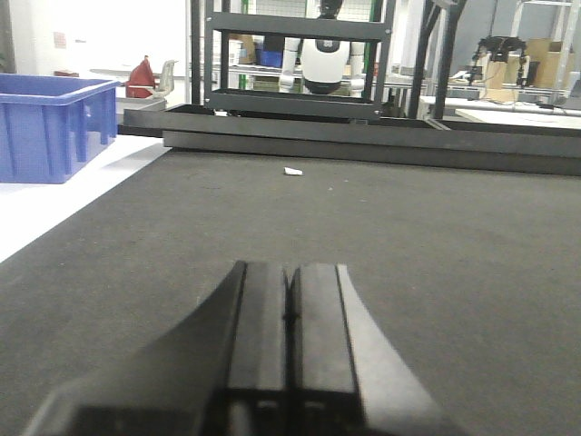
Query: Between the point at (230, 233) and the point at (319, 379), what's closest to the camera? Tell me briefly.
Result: The point at (319, 379) is nearer.
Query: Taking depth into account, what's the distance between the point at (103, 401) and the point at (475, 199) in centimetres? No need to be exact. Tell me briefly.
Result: Straight line: 79 cm.
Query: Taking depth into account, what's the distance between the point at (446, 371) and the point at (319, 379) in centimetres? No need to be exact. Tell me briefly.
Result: About 31 cm.
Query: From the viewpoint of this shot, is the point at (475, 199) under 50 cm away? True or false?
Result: false
